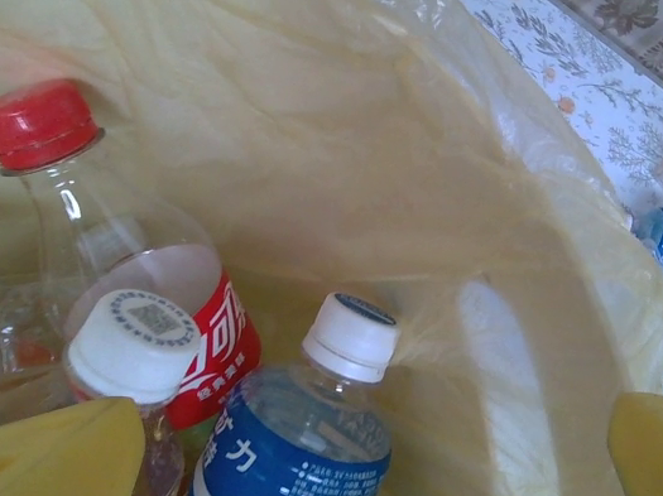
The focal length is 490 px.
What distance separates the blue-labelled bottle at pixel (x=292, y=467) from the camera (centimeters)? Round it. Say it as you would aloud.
Fifteen centimetres.
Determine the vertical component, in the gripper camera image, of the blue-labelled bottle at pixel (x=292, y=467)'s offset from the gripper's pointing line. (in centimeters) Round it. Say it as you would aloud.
Six centimetres down.
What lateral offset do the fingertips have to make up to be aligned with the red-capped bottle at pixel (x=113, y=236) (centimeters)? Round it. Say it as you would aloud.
Nine centimetres left.
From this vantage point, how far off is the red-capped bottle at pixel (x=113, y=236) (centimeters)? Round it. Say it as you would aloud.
Seventeen centimetres.
